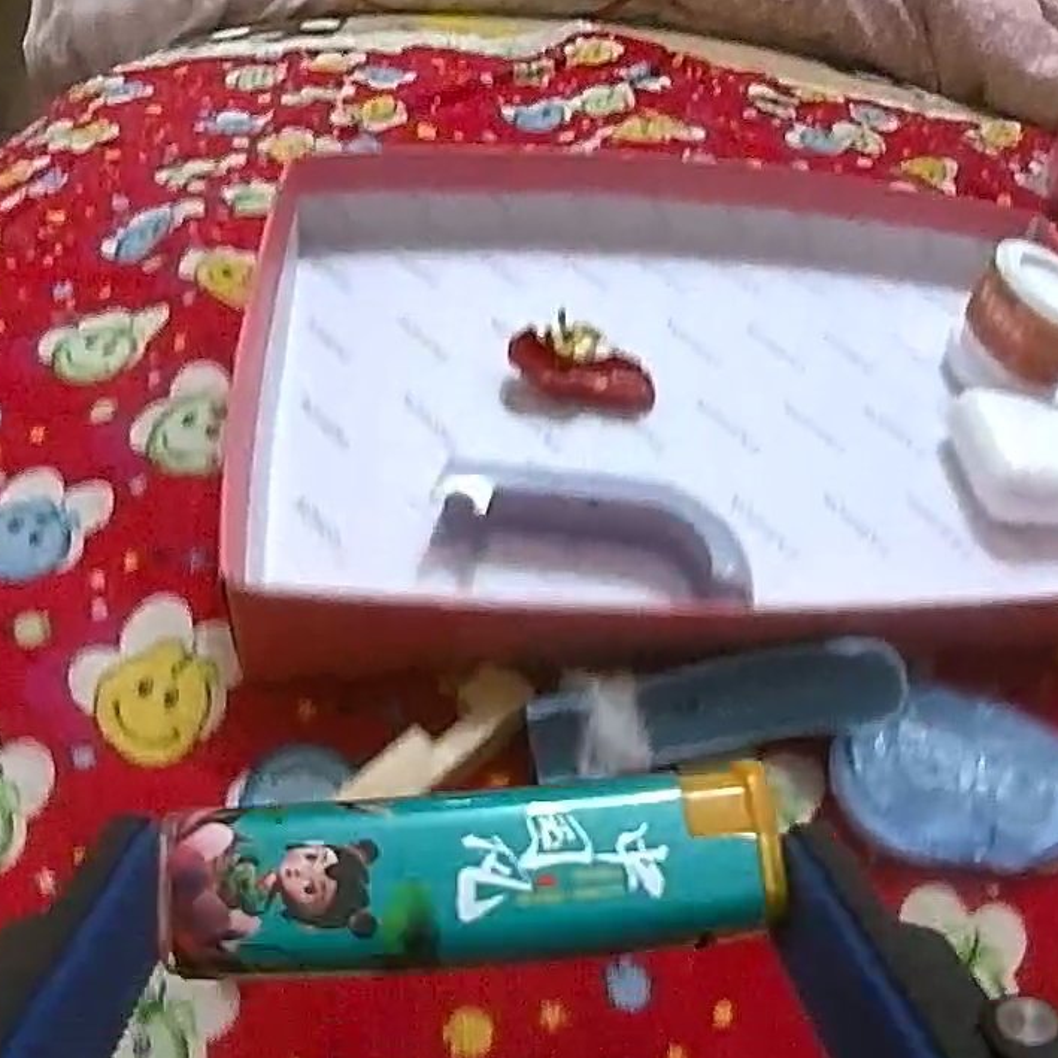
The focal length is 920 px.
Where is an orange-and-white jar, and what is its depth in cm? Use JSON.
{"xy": [1027, 308], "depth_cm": 22.1}
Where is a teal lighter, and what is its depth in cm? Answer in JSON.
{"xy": [467, 882], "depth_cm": 10.7}
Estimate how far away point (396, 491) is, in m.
0.219
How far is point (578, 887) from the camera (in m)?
0.107
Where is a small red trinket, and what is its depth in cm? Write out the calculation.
Position in the image: (582, 367)
Opposite edges: (509, 340), (654, 398)
Size in pixels = sqrt((654 - 509)^2 + (398 - 340)^2) = 156 px
Physical size ≈ 4.2 cm
Depth = focal length * physical size / size in pixels = 920 * 4.2 / 156 = 24.8 cm
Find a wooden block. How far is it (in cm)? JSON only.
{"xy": [445, 748], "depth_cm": 17.1}
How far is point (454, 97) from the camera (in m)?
0.419
